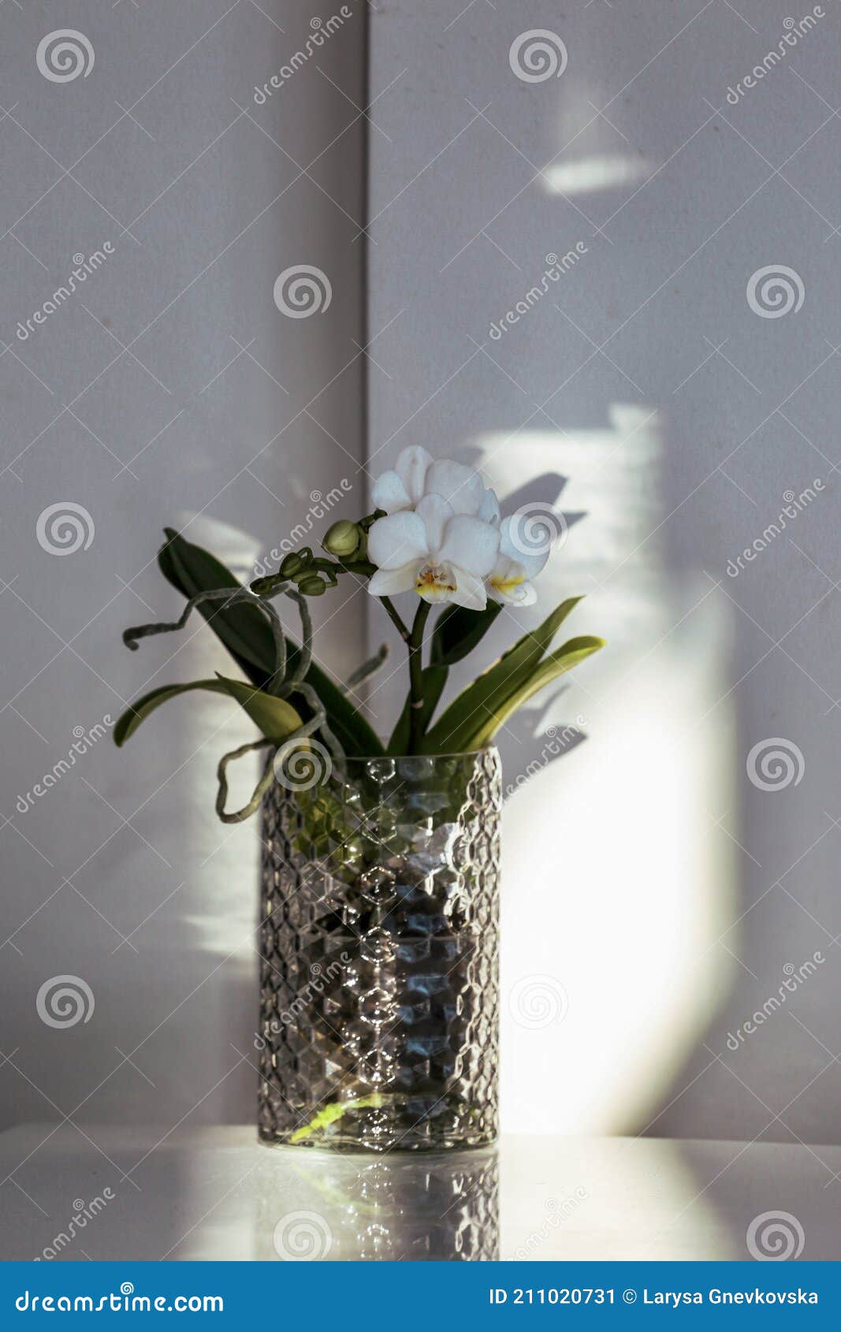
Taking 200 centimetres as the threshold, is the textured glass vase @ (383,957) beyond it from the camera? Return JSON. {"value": false}
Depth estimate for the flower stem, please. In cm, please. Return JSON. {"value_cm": 95.0}
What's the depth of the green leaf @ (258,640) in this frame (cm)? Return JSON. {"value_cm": 96.7}
